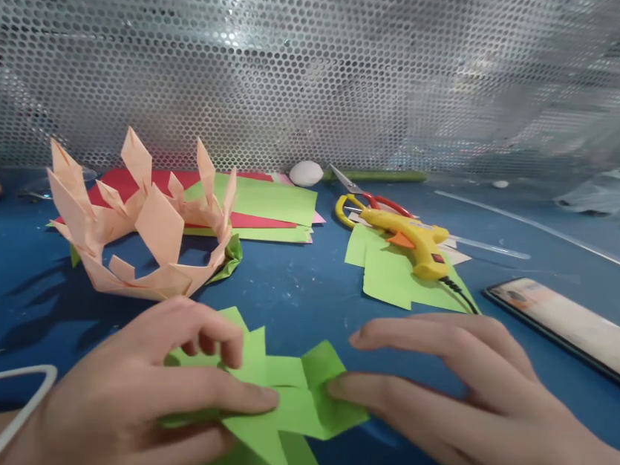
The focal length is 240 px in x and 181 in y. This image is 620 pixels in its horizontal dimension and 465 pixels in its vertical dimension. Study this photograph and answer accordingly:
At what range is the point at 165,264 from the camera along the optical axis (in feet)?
0.455

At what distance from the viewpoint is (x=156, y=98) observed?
0.288 meters

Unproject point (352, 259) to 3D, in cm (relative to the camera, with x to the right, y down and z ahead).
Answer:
(4.4, 4.0, 29.7)

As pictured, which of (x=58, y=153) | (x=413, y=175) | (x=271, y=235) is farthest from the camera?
(x=413, y=175)

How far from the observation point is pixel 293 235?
0.987 ft

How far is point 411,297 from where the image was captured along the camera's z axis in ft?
0.883

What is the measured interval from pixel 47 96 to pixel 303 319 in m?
0.501

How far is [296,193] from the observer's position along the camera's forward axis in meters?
0.416

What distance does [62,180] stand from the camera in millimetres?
130

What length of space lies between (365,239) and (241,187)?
229mm

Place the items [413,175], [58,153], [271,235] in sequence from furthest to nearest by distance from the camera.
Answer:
[413,175] > [271,235] > [58,153]

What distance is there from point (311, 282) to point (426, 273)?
122 mm

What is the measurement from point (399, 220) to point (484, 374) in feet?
0.827

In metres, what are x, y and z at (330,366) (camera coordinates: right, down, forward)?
(0.010, 0.105, 0.157)

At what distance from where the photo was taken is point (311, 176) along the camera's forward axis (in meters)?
0.435

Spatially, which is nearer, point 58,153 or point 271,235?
point 58,153

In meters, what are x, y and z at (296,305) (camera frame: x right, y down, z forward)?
(-0.014, 0.087, 0.222)

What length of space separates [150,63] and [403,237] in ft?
1.479

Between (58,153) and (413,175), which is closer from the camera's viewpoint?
(58,153)

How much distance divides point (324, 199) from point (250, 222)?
0.536ft

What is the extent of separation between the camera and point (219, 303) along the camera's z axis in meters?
0.199

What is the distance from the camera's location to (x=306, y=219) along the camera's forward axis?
339 mm
